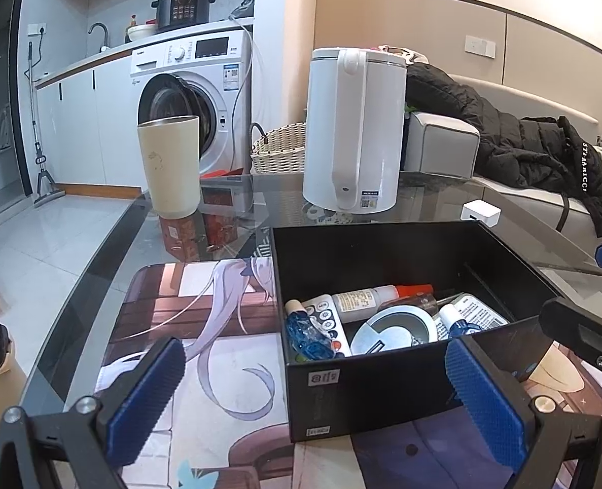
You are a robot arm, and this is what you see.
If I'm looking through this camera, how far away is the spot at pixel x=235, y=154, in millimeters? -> 1229 millimeters.
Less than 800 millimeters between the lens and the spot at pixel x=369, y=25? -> No.
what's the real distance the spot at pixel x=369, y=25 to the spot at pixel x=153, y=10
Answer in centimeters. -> 136.6 centimeters.
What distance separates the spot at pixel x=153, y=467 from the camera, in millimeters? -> 124 millimeters.
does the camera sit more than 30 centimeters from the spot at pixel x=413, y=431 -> No.
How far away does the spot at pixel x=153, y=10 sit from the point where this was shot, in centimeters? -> 141.7 centimeters.
